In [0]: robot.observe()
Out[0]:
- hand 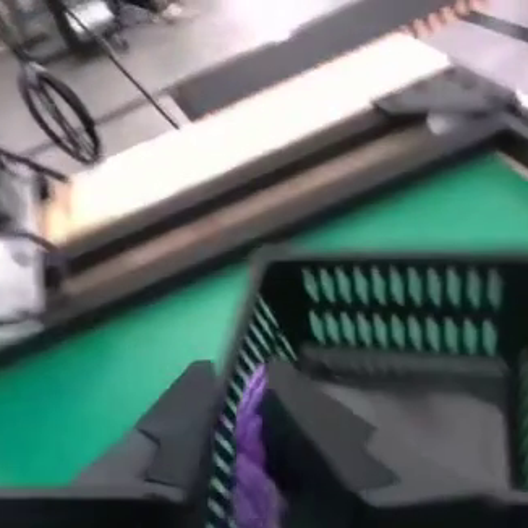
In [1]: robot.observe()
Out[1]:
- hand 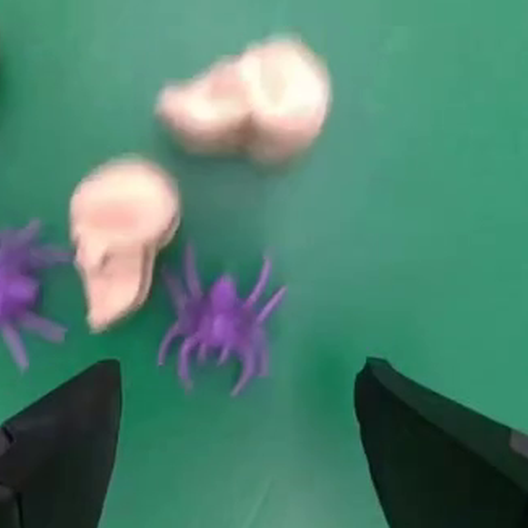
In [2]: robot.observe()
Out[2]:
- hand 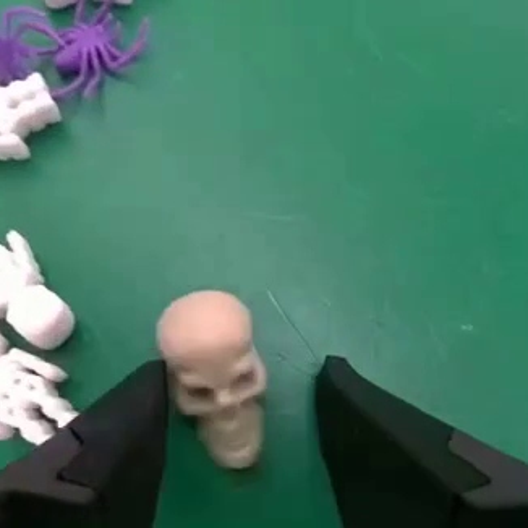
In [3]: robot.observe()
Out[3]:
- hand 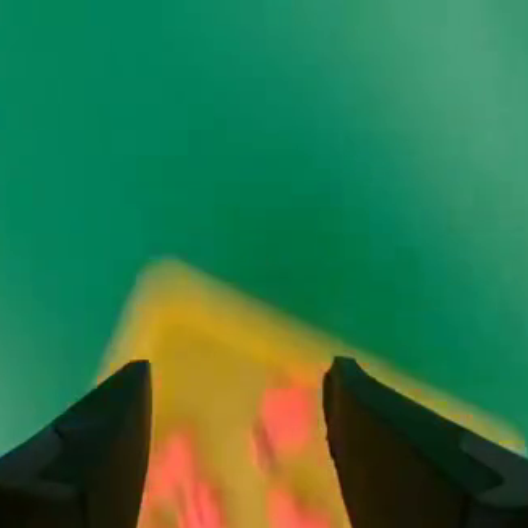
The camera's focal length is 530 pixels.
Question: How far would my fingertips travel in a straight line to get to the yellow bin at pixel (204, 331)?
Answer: 89 millimetres.

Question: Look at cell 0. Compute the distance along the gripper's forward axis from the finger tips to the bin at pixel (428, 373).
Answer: 106 millimetres.

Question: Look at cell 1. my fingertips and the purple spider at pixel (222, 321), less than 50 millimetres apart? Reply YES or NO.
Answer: YES.

